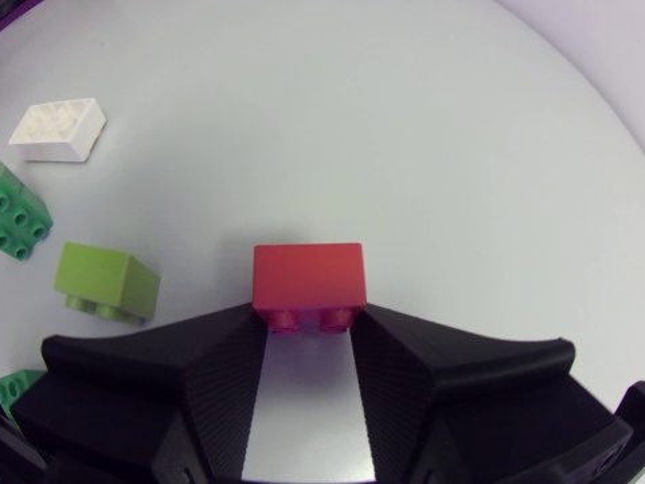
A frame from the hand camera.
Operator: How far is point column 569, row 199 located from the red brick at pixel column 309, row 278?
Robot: 208 millimetres
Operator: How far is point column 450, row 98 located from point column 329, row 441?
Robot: 215 millimetres
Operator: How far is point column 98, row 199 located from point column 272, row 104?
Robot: 108 millimetres
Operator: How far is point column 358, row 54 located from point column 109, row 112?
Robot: 174 millimetres
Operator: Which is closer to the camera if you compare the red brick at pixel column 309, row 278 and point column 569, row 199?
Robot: The red brick at pixel column 309, row 278
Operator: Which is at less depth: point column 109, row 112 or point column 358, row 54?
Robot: Point column 109, row 112
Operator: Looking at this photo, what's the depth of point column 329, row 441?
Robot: 103 millimetres
